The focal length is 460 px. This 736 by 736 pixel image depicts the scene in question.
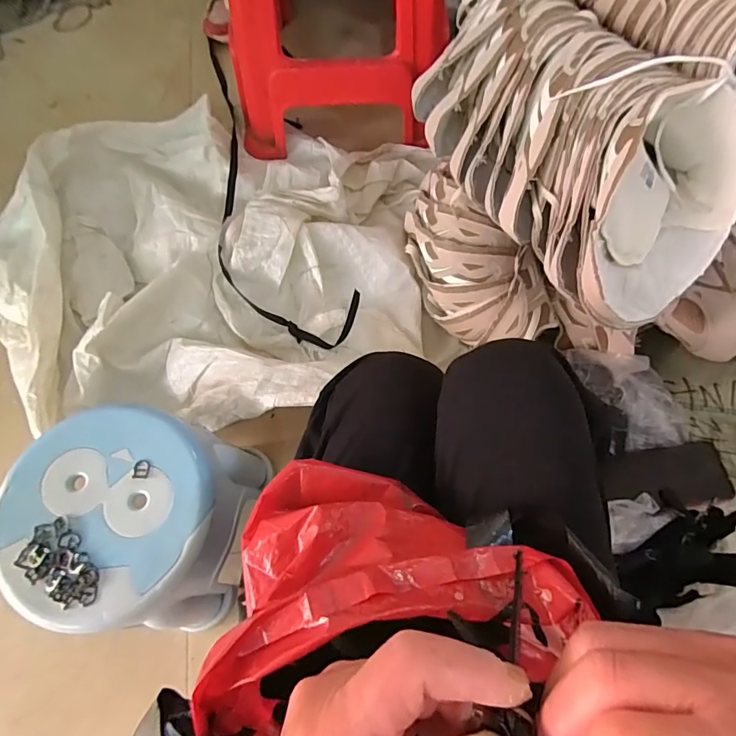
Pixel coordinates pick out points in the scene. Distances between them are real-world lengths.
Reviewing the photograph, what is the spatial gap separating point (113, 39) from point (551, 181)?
1059 mm

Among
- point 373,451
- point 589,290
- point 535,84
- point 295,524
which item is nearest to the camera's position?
point 295,524

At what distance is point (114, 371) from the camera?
0.698 metres

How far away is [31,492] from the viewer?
0.499 meters

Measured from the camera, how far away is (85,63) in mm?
1005

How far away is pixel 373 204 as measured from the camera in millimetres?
850

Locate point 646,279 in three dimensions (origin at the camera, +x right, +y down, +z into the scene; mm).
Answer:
(272, -87, 444)

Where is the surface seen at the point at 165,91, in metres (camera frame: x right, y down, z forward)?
(-0.431, -0.589, 0.985)

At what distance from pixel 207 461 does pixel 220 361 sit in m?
0.179

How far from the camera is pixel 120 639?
64.4 centimetres

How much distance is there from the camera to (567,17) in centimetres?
54.4

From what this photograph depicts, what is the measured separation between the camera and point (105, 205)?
820 millimetres

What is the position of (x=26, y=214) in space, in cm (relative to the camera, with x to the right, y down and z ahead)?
(-57.4, -25.7, 77.7)

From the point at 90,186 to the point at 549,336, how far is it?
841 mm

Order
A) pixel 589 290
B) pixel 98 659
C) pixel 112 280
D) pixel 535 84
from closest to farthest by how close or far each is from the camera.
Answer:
pixel 589 290
pixel 535 84
pixel 98 659
pixel 112 280

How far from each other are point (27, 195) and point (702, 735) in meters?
0.982

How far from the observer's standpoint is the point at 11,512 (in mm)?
490

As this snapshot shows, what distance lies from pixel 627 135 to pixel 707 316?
0.248 metres

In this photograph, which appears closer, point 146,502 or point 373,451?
point 373,451

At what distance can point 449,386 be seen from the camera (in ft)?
1.107

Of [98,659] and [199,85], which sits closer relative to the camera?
[98,659]

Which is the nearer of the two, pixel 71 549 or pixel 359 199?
pixel 71 549

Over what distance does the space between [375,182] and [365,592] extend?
0.762 metres
